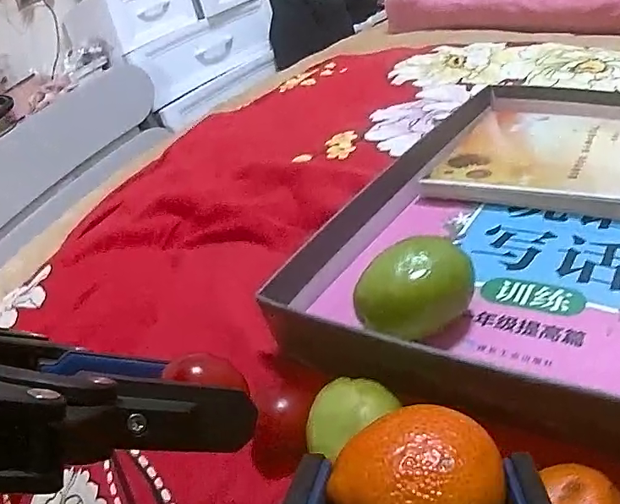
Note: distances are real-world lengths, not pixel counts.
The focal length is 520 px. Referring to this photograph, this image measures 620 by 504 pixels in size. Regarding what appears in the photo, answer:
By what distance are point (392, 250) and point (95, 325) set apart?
0.719ft

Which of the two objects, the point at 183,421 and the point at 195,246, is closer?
the point at 183,421

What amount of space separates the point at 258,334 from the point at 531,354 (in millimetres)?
138

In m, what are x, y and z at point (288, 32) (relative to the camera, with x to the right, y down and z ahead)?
(-0.099, -0.741, 1.648)

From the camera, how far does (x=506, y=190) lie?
291mm

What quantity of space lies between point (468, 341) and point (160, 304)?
203 millimetres

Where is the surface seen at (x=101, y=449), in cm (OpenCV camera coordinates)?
(-4.8, 4.0, 10.2)

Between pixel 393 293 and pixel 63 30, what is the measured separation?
160.9cm

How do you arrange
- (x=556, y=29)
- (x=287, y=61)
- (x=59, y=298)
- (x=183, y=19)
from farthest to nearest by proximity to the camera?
(x=287, y=61) → (x=183, y=19) → (x=556, y=29) → (x=59, y=298)

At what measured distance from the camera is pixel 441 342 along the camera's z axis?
0.221m

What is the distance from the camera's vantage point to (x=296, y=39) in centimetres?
166.1

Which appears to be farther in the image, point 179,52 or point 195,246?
point 179,52

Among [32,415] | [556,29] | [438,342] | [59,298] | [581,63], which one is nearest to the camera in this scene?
[32,415]

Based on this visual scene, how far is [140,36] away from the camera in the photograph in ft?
4.412

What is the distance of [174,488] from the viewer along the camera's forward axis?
20.7cm

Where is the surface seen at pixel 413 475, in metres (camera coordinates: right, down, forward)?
(0.020, 0.045, 0.097)

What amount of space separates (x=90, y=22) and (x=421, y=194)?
138.4cm

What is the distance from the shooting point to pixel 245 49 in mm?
1592

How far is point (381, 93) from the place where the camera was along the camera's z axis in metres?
0.527

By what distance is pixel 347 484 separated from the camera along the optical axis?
0.103 metres

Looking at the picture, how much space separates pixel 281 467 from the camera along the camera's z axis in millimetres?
201
